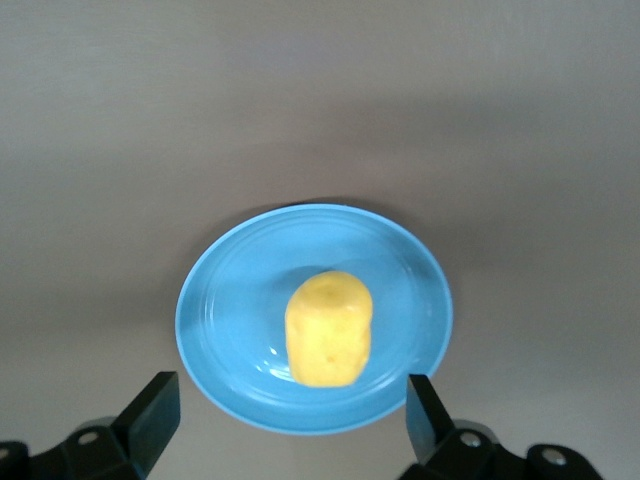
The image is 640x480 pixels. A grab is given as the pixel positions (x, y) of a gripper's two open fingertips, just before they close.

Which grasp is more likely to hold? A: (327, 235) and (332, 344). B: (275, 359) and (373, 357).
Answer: B

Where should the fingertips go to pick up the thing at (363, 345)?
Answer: [[270, 321], [380, 319]]

